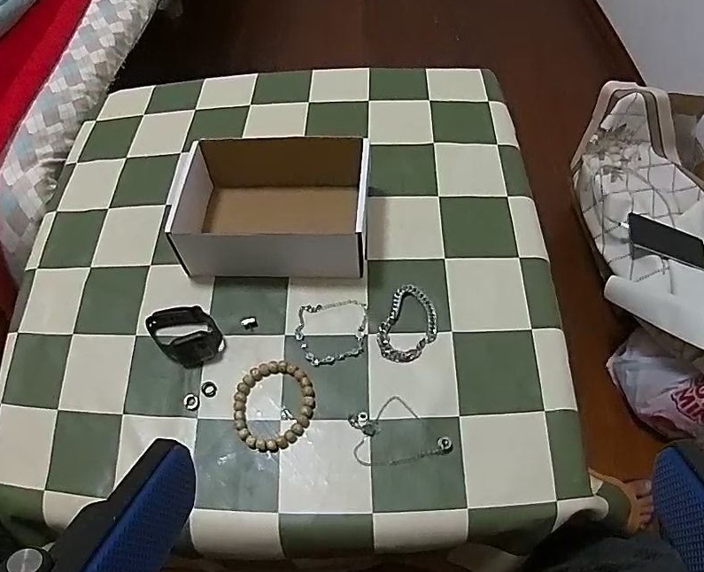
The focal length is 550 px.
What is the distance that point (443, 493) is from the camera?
407 mm

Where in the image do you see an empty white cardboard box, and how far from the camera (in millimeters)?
[272, 211], 559 millimeters

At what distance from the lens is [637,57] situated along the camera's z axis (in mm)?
1234

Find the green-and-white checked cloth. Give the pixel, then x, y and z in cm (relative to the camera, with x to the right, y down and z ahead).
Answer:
(479,396), at (10.7, 9.4, 44.8)

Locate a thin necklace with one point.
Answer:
(397, 438)

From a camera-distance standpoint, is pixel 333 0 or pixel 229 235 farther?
pixel 333 0

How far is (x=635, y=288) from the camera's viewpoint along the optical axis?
75.0 cm

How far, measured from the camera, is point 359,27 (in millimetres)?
1480

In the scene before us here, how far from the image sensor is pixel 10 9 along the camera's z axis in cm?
72.8

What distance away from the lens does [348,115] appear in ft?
2.08

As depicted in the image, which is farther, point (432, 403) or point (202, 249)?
point (202, 249)

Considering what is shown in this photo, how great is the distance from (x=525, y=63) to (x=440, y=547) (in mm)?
1344

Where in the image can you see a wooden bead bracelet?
(276,404)

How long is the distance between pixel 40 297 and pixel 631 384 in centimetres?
86.4

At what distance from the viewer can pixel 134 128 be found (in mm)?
647

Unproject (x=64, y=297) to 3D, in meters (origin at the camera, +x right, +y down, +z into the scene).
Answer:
(-0.306, 0.012, 0.520)

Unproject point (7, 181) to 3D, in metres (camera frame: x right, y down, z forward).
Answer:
(-0.449, -0.132, 0.594)

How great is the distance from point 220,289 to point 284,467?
182mm

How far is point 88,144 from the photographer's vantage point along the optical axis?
640mm

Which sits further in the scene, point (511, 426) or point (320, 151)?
point (320, 151)

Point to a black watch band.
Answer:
[186, 336]

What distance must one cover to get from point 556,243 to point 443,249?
0.62 m

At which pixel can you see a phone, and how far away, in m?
[669, 241], 0.797 m
